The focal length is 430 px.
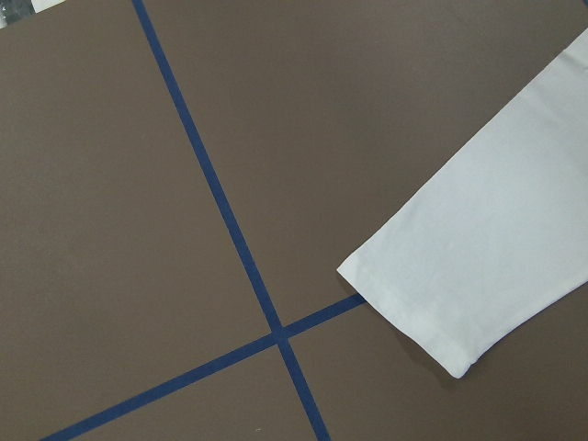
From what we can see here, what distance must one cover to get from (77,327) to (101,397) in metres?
0.062

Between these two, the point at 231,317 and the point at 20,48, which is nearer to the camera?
the point at 231,317

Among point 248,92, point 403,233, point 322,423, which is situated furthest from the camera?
point 248,92

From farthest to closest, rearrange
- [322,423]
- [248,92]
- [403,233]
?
[248,92] → [403,233] → [322,423]

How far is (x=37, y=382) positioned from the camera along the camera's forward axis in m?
0.358

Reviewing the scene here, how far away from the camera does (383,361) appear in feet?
1.140

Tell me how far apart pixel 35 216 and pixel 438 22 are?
42.0cm

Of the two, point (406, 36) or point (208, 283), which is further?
point (406, 36)

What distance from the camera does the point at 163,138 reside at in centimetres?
40.0

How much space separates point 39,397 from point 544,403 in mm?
409

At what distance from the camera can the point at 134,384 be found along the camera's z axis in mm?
354

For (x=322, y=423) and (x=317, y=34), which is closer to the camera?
(x=322, y=423)

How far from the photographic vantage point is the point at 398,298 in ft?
1.169

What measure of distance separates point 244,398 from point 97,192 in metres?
0.225

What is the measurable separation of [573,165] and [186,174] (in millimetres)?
345

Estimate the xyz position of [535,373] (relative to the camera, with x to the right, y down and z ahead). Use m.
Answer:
(0.192, 0.120, 0.339)

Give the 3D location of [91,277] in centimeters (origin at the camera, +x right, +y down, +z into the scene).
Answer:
(-17.8, 4.7, 37.5)

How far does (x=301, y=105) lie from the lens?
0.400 m

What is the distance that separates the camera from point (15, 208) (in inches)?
15.44

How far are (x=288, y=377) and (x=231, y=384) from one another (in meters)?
0.047

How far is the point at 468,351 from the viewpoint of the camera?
0.342m

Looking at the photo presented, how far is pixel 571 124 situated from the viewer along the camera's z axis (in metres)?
0.383

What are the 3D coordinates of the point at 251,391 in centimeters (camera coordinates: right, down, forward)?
(-3.5, 13.7, 34.8)
